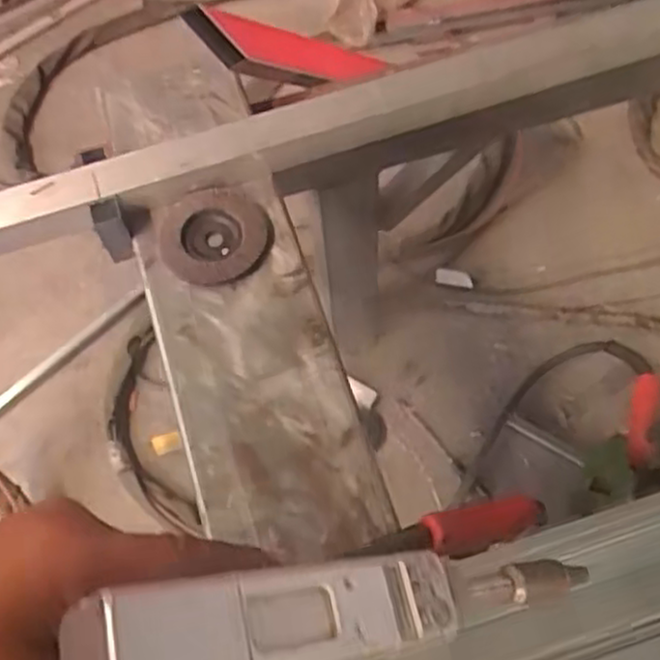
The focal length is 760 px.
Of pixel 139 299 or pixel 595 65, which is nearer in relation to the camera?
pixel 595 65

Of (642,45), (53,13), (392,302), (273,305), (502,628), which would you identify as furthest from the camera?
(53,13)

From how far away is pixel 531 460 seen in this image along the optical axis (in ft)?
4.354

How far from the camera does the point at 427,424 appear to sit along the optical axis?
4.475 feet

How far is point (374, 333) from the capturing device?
145.4cm

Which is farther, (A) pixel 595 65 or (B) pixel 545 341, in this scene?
(B) pixel 545 341

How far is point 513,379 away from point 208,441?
0.872 m

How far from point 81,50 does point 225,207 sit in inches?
49.20

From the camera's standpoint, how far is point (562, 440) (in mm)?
1334

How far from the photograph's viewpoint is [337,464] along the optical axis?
0.629m

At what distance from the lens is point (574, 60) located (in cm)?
74.1

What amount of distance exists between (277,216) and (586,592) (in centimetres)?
41.2

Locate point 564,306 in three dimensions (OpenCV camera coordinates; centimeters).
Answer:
(44.6, -4.4, 145.1)

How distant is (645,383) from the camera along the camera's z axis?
1.206 meters

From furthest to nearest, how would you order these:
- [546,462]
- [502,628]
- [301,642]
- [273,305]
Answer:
[546,462]
[273,305]
[502,628]
[301,642]

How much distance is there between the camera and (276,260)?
70.6 cm

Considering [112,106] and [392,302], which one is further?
[392,302]

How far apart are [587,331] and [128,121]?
930 millimetres

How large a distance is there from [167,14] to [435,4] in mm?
649

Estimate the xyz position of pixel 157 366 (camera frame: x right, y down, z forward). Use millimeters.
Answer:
(-327, 69, 1433)

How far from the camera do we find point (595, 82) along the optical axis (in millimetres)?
819

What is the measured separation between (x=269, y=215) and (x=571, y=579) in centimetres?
45.6

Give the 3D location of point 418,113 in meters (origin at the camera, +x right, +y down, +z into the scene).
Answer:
(0.087, -0.212, 0.743)
